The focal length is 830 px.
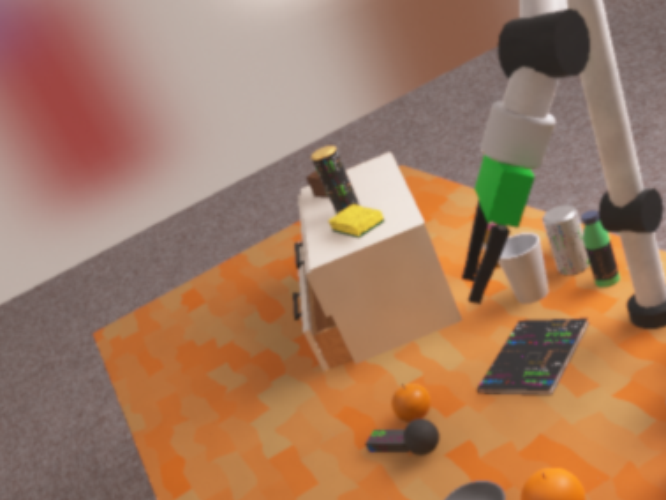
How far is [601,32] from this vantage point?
3.758ft

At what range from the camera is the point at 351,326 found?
1571mm

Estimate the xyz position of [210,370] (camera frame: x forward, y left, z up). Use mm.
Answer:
(1833, 265, -265)

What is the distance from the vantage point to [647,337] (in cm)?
129.5

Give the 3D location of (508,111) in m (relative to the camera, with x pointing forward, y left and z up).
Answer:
(0.910, -0.192, 0.150)

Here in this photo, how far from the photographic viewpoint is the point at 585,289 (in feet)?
4.915

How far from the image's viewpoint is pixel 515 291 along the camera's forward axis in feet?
5.050

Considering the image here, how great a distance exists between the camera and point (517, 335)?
4.718 feet

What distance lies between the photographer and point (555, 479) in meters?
0.993

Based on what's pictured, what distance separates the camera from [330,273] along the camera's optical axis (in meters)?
1.529

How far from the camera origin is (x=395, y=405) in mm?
1335
